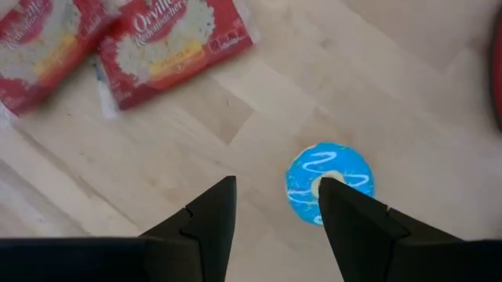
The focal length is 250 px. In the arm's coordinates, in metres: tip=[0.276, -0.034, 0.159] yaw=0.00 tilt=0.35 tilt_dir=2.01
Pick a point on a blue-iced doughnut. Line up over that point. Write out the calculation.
Blue-iced doughnut: pixel (312, 169)
Spot straight below the gripper: (286, 153)
Error right in the picture ≈ 0.026 m
Error up in the picture ≈ -0.013 m
Picture right, in the arm's axes = (cos(yaw), sin(yaw)) = (cos(0.00), sin(0.00)) = (1.000, 0.000)
Picture up, in the arm's axes = (-sin(yaw), cos(yaw)) = (0.000, 1.000)
Move = error right · picture right + error up · picture up = 0.026 · (1.000, 0.000) + (-0.013) · (0.000, 1.000) = (0.026, -0.013) m
Goal = tip + move = (0.276, -0.034) + (0.026, -0.013) = (0.302, -0.047) m
Distance to move = √(0.026² + (-0.013)²) = 0.029 m
Lined up before moving (within 0.02 m)? 0.029 ≥ 0.02, so no
